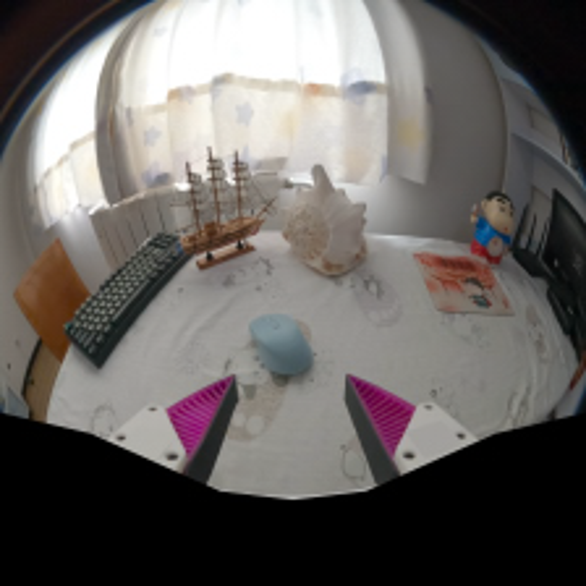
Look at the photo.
Please compare point [364, 121] and point [294, 150] and say which is nearer to the camera. Use a full sentence.
Between point [364, 121] and point [294, 150], the one more in the foreground is point [364, 121].
What distance separates point [362, 247] from point [446, 168]? Round it. Use a full sentence.
The estimated distance from point [446, 168] to point [362, 247] is 54 centimetres.
As seen in the photo, which lies farther from the camera: point [378, 126] or point [446, 168]? Use a full sentence.
Checking point [378, 126] against point [446, 168], the farther from the camera turns out to be point [446, 168].
point [385, 354] or point [354, 320] nearer to camera
Use a full sentence.
Checking point [385, 354] against point [354, 320], the one with less depth is point [385, 354].
Tell me the distance between the camera and point [362, 247]. Round it. Use a full sentence.
From the lens, point [362, 247] is about 49 centimetres away.
